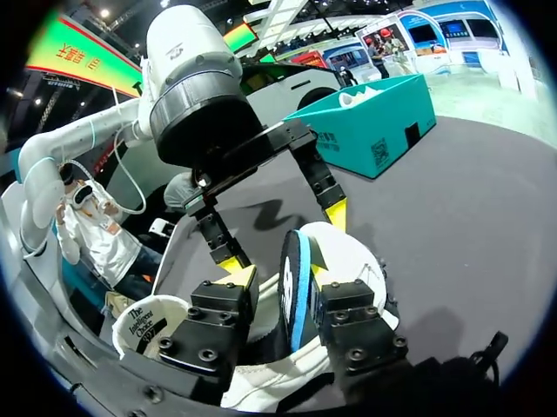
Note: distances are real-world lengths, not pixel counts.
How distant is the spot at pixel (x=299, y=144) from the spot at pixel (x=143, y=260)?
around 46.0 inches

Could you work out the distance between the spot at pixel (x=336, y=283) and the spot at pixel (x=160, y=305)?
around 3.9 inches

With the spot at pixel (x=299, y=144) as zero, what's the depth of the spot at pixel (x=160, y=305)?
around -2.5 inches

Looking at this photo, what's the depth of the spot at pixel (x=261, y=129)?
around 5.6 inches

